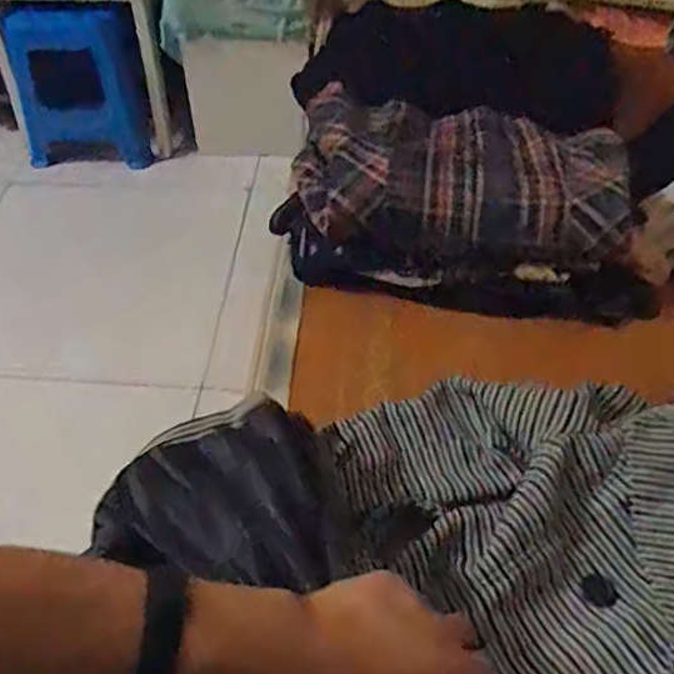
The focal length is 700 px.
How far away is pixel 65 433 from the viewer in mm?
1309

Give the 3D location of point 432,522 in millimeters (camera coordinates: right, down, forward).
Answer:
(89, 176, 673)

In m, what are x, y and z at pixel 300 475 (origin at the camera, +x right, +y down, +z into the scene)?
(-0.034, 0.128, 0.644)

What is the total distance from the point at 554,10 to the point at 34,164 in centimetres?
125.2

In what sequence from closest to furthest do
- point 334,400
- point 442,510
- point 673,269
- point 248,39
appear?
1. point 442,510
2. point 334,400
3. point 673,269
4. point 248,39

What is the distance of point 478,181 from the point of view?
86.7cm

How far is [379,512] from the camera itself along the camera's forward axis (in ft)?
2.203

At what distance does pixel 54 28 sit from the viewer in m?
1.522

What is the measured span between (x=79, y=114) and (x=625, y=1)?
3.922ft

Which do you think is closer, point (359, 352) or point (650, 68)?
point (359, 352)

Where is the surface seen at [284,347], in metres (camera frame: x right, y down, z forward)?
(-0.066, 0.013, 0.868)

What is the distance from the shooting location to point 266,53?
158.8 cm

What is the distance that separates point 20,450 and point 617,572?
1.072 meters

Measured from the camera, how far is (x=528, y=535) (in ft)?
2.103

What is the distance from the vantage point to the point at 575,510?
0.668m

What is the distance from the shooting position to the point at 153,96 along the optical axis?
5.439 feet

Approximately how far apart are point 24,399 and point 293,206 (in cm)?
66.4

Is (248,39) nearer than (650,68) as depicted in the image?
No

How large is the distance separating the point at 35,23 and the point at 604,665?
158.1cm

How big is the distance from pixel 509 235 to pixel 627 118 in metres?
0.730

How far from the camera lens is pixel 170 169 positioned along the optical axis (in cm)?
174.2

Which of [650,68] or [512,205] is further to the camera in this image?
[650,68]

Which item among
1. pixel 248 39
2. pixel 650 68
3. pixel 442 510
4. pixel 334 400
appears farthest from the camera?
pixel 248 39
